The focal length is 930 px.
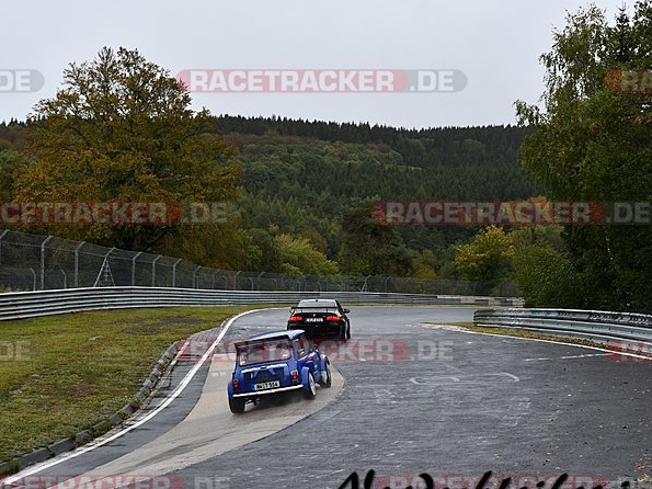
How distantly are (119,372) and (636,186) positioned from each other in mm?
23026

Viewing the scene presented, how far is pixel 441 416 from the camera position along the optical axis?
1487 centimetres

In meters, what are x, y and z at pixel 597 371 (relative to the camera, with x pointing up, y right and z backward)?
(-2.72, 5.84, -19.99)

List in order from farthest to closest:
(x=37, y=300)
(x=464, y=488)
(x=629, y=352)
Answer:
1. (x=37, y=300)
2. (x=629, y=352)
3. (x=464, y=488)

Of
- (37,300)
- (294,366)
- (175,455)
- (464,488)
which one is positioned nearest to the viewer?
(464,488)

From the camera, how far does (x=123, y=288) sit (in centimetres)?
4289

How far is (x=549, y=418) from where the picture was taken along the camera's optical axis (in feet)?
46.0

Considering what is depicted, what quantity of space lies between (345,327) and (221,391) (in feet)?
36.3

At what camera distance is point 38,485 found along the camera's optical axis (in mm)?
11006

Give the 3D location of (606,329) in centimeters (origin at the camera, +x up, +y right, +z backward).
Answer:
(-245, 808, -2680)

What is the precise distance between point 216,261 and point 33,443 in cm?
6559

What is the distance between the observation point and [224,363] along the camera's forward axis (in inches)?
946

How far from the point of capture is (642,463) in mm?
10451

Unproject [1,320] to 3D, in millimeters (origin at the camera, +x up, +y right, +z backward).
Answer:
(-2598, -11064, -31466)

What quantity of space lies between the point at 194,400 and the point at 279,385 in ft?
7.44

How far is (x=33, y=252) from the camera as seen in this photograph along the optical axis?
3396cm

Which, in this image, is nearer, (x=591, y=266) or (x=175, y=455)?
(x=175, y=455)

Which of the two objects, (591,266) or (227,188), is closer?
(591,266)

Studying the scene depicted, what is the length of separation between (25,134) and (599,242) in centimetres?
3691

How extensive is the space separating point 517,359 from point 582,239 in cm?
2396

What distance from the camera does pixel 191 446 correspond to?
13.3 metres

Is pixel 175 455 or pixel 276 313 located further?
pixel 276 313

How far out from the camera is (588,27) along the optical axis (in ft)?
165
